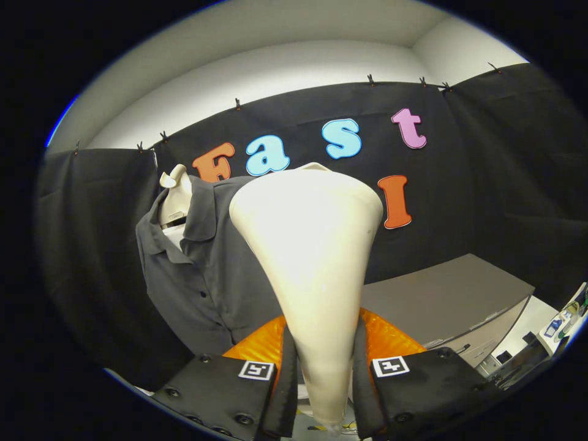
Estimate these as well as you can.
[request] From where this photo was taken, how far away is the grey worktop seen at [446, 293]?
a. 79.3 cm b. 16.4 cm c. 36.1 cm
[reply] c
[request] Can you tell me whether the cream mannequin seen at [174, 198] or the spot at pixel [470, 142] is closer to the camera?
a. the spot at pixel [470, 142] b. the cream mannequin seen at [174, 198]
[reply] b
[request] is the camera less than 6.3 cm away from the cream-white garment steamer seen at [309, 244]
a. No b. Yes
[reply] a
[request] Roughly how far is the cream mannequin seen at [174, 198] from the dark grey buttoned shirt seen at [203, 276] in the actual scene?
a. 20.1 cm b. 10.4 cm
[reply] a
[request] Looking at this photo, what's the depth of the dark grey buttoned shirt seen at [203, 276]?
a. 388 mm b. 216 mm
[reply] a
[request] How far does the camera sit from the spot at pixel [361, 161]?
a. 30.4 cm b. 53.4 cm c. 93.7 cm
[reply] c
